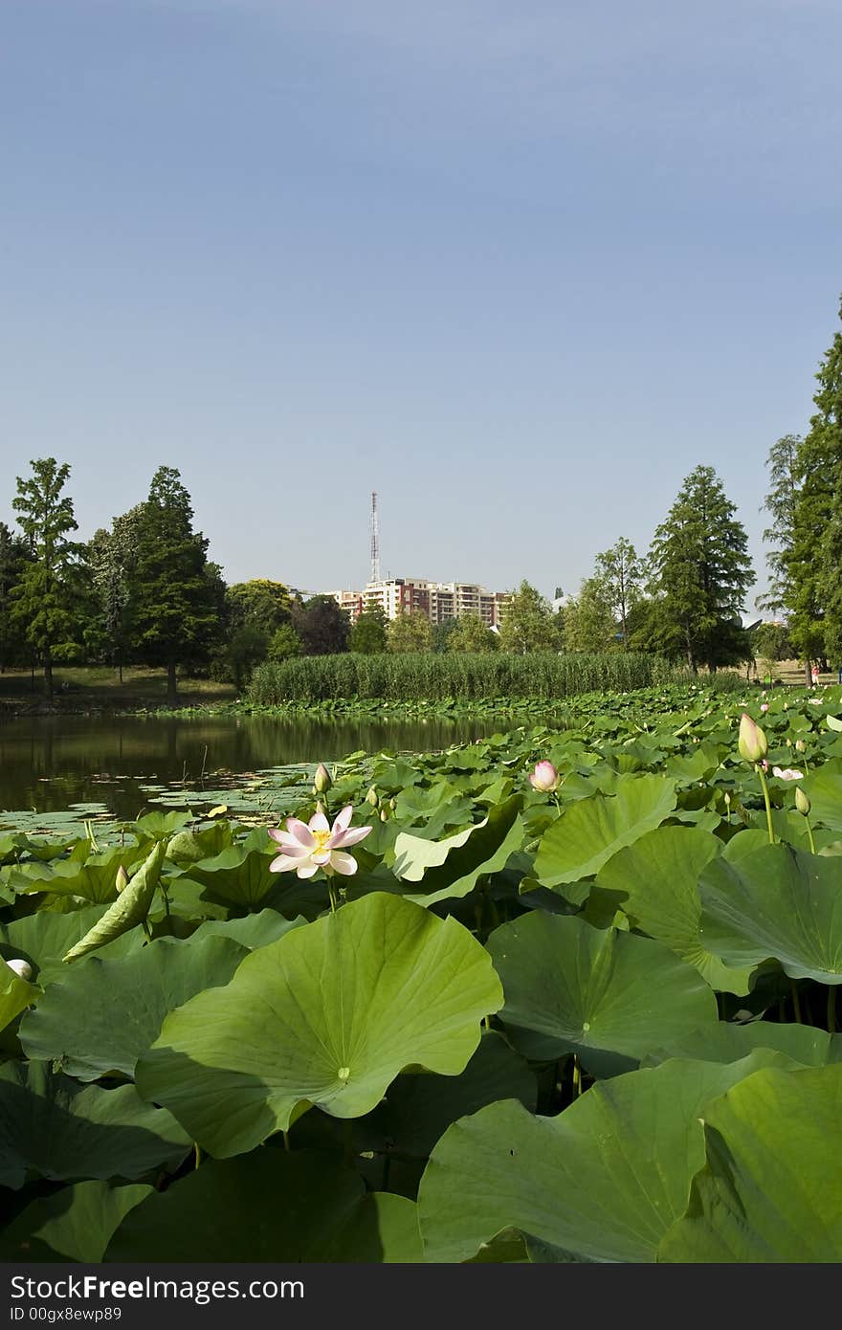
Operator: Along its longest axis, how long is the pink lotus flower @ (317, 845)? Answer in feet.
Robot: 0.7 ft
Operator: Checking: how far is the pink lotus flower @ (317, 845) from the large lotus leaf @ (578, 1165)? Answer in feet.
Robot: 3.0 ft
